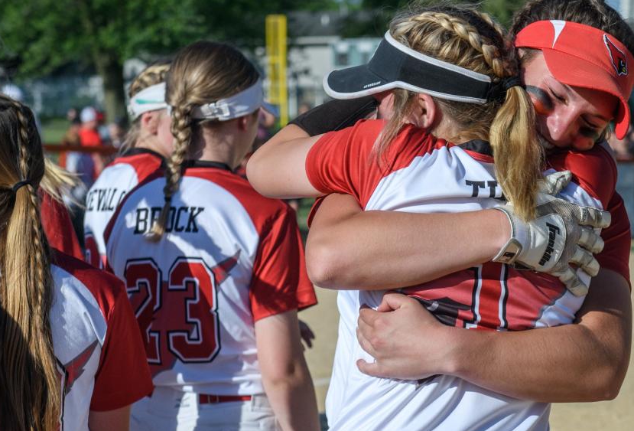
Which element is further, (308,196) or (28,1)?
(28,1)

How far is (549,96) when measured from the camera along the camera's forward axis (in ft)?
6.13

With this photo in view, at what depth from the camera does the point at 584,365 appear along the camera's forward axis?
1.79 m

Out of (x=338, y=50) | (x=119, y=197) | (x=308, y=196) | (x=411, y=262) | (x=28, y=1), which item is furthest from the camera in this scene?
(x=338, y=50)

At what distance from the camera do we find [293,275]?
2.78 m

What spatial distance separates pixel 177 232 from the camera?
276cm

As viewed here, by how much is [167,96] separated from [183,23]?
2900cm

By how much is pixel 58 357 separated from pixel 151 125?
2.23 meters

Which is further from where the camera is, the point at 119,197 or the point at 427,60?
the point at 119,197

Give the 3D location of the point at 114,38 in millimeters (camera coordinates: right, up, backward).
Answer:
(-7312, 6377, -31051)

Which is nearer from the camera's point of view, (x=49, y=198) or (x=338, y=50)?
(x=49, y=198)

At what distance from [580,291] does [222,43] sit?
5.62 ft

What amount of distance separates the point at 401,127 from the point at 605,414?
471 cm

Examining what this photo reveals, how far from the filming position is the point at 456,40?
1792 millimetres

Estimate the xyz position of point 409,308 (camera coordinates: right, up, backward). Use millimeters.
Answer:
(193, -194, -1780)

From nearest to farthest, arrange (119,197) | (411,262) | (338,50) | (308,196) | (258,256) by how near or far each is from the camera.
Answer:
(411,262)
(308,196)
(258,256)
(119,197)
(338,50)

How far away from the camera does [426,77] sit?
1784 mm

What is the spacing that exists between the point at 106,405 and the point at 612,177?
131cm

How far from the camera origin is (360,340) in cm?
186

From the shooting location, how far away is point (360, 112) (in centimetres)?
219

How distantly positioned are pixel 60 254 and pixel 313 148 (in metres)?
0.66

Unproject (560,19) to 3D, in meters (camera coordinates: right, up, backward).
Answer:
(0.56, 0.45, -1.96)

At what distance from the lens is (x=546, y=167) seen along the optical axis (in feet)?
6.11
